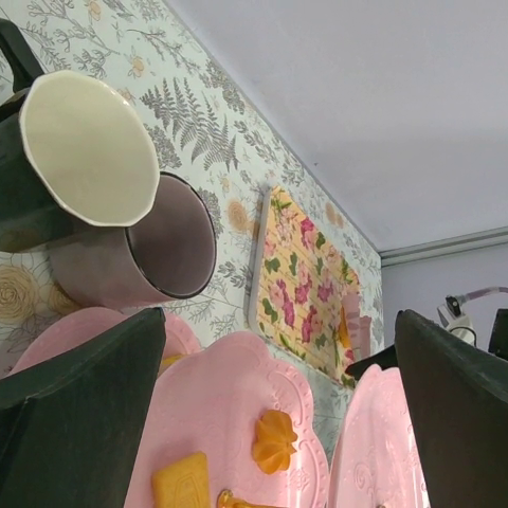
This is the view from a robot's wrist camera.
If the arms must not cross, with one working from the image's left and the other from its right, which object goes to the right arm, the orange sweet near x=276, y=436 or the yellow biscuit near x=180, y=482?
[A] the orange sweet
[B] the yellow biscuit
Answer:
[A]
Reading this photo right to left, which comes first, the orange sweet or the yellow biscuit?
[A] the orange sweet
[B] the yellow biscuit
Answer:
[A]
